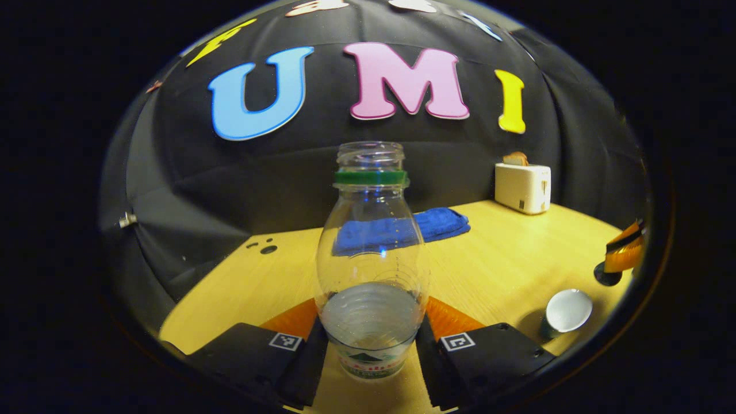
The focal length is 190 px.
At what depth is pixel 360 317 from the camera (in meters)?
0.076

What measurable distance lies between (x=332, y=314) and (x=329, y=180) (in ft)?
1.479

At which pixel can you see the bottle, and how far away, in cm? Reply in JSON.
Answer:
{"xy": [372, 271], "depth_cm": 7.8}

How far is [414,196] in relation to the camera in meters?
0.554

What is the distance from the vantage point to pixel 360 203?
0.082 m

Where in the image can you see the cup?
[566, 313]

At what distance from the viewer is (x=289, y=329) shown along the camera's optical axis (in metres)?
0.073

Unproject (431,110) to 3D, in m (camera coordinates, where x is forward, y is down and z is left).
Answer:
(0.421, -0.317, -0.175)

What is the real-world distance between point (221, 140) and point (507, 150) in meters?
0.967

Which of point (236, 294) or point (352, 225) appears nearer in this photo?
point (352, 225)

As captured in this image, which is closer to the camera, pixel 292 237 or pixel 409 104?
pixel 409 104

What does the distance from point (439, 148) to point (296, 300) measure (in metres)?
0.557

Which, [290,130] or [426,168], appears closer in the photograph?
[290,130]

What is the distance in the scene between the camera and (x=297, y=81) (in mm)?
339

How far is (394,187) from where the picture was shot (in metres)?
0.081

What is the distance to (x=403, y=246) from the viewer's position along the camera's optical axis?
0.080m

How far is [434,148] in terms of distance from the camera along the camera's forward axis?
48.7 centimetres

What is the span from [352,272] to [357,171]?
0.169 feet

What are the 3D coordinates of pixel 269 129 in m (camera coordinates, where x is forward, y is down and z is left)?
(0.389, -0.239, 0.259)
